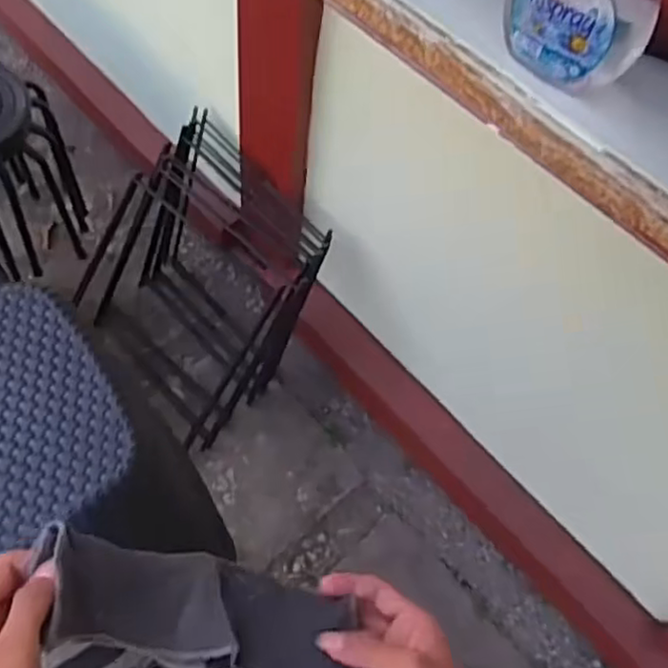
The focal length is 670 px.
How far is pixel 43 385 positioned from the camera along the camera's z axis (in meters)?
0.643

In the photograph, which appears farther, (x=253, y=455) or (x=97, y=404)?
(x=253, y=455)

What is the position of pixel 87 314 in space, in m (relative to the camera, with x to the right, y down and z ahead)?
(-0.602, -0.054, 1.634)

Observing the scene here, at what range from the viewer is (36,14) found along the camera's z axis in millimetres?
2056

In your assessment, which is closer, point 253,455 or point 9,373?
point 9,373

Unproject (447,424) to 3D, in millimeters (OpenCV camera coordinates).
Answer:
(254, 195, 1511)

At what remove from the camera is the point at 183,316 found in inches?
67.45

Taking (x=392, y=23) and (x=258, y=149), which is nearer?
(x=392, y=23)

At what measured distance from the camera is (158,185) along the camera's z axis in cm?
151.0

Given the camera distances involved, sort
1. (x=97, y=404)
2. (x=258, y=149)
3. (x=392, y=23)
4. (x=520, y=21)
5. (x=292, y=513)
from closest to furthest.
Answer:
(x=520, y=21), (x=392, y=23), (x=97, y=404), (x=258, y=149), (x=292, y=513)

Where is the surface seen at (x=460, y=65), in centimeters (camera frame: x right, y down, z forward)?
(8.7, -18.6, 44.1)

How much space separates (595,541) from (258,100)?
111.3 cm

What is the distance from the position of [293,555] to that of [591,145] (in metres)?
1.237

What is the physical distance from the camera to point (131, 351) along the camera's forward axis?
1.633 meters

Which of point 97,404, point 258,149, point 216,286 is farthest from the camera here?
point 216,286

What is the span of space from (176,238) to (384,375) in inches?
25.85

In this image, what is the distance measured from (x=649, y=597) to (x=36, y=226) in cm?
169.8

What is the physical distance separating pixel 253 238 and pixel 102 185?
0.622 meters

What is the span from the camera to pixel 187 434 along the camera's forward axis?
1558 millimetres

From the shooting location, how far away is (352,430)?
1.606 meters

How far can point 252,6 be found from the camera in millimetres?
1125

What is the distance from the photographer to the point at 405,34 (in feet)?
1.523

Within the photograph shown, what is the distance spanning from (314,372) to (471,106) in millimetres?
1229
